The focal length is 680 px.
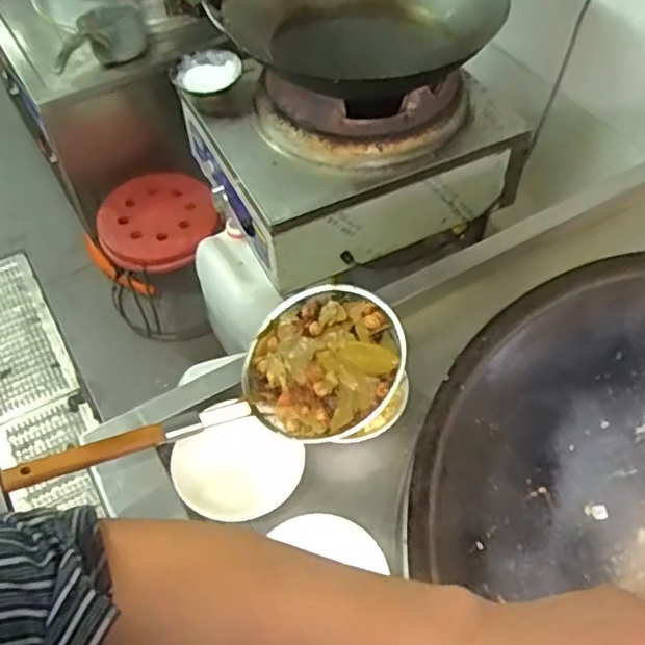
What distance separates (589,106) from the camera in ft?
4.35

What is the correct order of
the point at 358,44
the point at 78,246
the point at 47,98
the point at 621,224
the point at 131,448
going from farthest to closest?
the point at 78,246 > the point at 47,98 > the point at 358,44 > the point at 621,224 > the point at 131,448

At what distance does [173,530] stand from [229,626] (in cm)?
6.0

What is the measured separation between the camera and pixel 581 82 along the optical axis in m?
1.30

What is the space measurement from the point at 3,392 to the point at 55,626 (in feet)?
5.69

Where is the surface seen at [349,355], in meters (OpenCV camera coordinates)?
(0.030, 0.036, 0.754)

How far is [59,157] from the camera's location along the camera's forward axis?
6.422 feet

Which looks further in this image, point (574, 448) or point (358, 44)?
point (358, 44)

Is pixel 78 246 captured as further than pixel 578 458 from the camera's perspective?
Yes

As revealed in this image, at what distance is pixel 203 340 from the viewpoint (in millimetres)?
1893

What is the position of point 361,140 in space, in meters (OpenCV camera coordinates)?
(0.070, -0.324, 1.211)

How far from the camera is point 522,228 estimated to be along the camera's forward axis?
98.3 cm

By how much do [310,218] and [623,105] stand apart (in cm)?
65.7

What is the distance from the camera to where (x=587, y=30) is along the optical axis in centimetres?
124.8

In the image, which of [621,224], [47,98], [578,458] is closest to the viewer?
[578,458]

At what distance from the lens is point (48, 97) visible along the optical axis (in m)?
1.70

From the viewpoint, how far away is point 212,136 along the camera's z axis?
1357 mm

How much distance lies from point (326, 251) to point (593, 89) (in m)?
0.60

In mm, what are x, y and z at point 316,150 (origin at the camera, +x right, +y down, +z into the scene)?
(-10, -308, 1212)

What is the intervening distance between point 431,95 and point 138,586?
1086mm

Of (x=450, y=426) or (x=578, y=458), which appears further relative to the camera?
(x=578, y=458)

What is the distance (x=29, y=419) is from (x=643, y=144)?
1.59 metres

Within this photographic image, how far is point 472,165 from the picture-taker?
1260 millimetres
